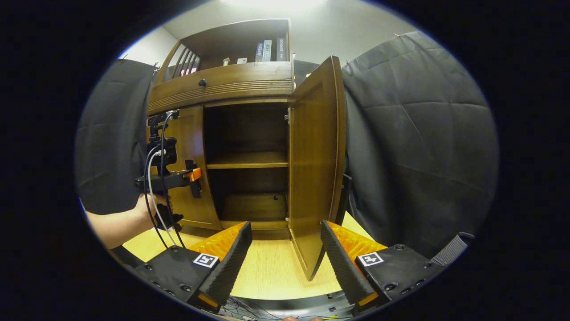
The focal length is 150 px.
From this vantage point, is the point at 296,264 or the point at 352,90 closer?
the point at 296,264

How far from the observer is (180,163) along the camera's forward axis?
388mm

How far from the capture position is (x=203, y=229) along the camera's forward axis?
1.810 ft

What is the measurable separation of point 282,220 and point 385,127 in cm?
85.0

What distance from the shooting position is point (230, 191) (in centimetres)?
85.0

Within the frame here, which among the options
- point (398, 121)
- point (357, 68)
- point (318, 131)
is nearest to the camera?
point (318, 131)

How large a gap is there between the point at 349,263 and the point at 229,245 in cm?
8.8

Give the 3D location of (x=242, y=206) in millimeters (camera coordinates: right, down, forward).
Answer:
(-223, 241, 672)

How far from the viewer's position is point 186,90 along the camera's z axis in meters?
0.324

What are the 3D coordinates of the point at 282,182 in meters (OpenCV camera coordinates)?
(-0.025, 0.124, 0.862)

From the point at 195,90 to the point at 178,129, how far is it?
15.4 cm

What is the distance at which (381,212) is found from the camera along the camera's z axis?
825 mm

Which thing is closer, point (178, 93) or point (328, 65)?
point (328, 65)

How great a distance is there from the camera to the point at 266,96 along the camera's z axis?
365mm

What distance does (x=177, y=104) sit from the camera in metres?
0.331

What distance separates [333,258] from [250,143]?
743 millimetres

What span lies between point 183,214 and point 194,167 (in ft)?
0.882

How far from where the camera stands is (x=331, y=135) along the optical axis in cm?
15.3

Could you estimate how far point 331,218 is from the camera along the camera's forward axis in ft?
0.547

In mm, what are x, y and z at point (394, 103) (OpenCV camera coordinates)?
(659, -421, 612)

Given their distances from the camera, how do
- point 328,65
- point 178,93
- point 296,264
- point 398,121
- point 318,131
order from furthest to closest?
point 398,121, point 296,264, point 178,93, point 318,131, point 328,65

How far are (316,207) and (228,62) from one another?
2.567 feet

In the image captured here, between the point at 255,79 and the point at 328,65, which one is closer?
the point at 328,65
